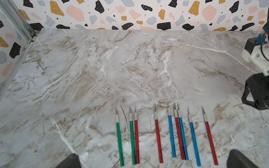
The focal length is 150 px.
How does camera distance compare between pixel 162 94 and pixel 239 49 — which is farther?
pixel 239 49

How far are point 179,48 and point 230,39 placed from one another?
0.211m

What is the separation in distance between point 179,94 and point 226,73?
182mm

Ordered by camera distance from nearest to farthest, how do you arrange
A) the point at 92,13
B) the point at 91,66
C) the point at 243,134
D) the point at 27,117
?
the point at 243,134, the point at 27,117, the point at 91,66, the point at 92,13

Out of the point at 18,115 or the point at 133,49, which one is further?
the point at 133,49

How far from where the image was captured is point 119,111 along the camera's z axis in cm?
40.8

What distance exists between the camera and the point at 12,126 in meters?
0.409

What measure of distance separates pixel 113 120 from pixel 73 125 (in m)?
0.100

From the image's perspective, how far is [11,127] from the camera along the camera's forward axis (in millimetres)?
409

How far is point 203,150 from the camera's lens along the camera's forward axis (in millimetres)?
343

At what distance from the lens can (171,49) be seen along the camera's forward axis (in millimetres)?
512

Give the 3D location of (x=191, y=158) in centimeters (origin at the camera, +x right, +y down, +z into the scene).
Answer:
(13.4, 16.0, 33.8)

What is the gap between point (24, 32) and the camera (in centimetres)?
59.1

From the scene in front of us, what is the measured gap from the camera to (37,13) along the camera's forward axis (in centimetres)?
55.7

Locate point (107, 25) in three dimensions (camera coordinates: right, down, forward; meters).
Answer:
(-0.106, -0.217, 0.586)

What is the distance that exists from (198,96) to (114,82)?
0.252m

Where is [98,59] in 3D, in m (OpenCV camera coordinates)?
(-0.117, -0.079, 0.507)

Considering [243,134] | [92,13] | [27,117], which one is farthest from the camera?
[92,13]

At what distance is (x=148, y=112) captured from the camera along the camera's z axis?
40.0cm

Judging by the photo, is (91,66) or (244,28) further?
(244,28)

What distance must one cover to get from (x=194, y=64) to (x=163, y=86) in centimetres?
13.5

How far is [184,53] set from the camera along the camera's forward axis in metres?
0.500

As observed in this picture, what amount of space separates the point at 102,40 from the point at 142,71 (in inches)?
7.85
